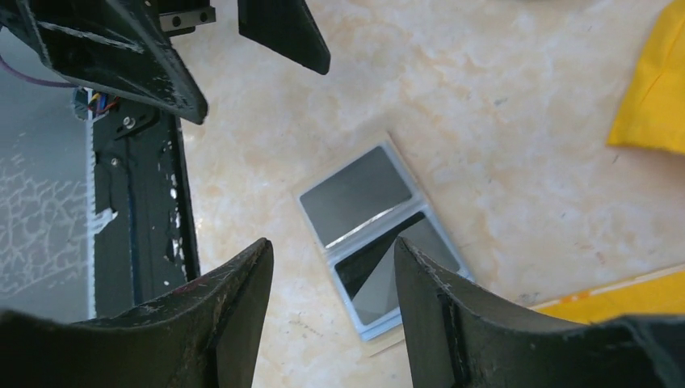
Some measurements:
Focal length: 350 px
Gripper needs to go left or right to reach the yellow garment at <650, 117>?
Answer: right
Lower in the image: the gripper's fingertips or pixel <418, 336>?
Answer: pixel <418, 336>
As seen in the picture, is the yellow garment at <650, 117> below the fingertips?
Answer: no
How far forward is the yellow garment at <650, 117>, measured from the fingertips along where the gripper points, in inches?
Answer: 3.8
